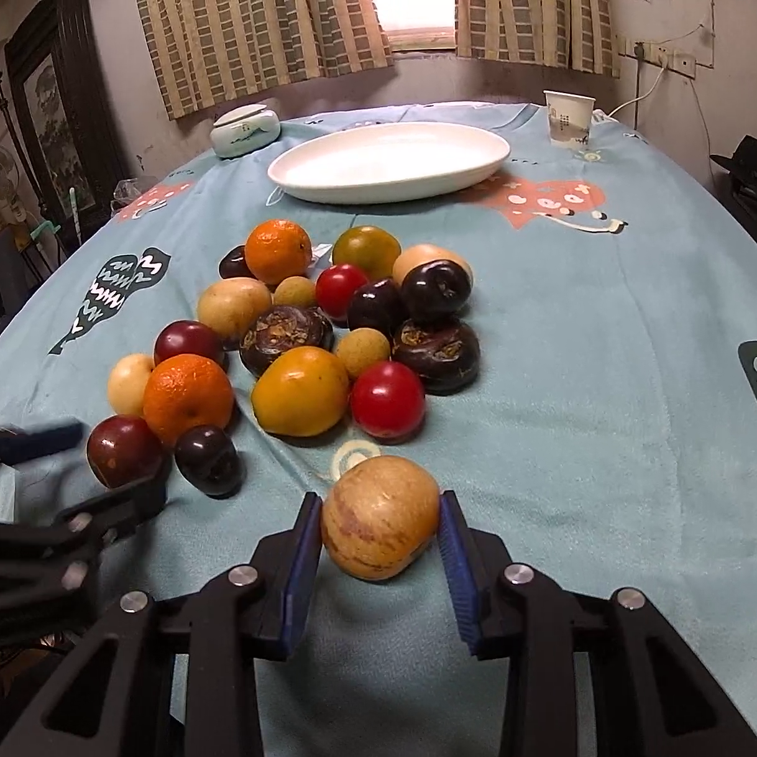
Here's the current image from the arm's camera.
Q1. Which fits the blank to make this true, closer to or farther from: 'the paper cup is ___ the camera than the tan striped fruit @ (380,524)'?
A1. farther from

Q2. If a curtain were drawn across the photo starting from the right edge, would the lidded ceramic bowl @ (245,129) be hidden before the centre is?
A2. no

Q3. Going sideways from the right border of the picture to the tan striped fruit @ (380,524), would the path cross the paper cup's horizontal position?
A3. yes

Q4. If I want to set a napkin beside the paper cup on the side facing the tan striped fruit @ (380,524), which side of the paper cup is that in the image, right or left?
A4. left

